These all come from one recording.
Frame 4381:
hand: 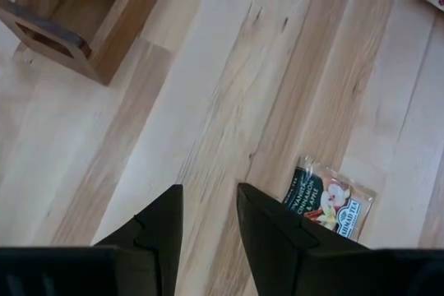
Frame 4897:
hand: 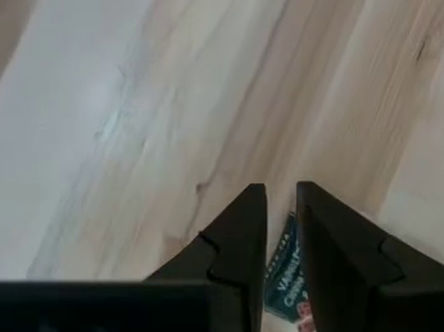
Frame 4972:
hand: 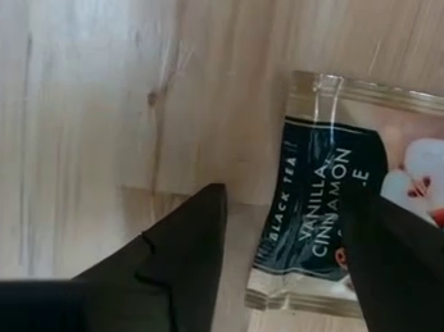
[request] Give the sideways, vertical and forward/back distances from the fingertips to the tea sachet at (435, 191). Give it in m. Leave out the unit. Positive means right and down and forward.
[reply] (0.038, -0.005, -0.003)
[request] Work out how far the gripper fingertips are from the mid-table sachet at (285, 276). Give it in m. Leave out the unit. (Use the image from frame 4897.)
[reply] 0.085
